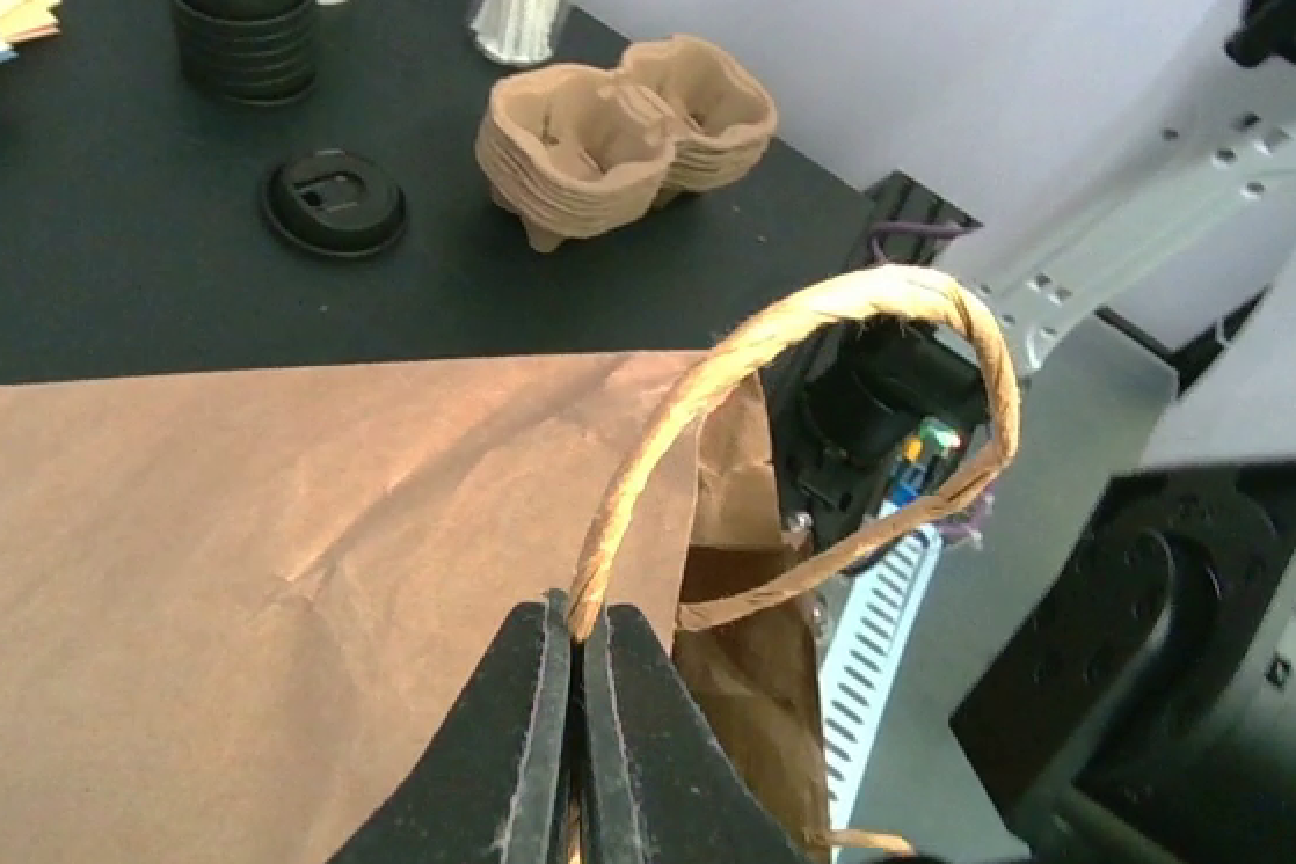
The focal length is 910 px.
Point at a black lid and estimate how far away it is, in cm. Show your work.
Pixel: (332, 202)
Endpoints: (263, 203), (404, 203)
Size in pixels = 404 - 263 = 141 px
Actual size ≈ 8.3 cm
Distance = focal length × actual size / size in pixels = 910 × 8.3 / 141 = 53.6 cm
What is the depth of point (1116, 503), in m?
0.195
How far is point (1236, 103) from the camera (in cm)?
30.9
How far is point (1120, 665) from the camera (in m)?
0.156
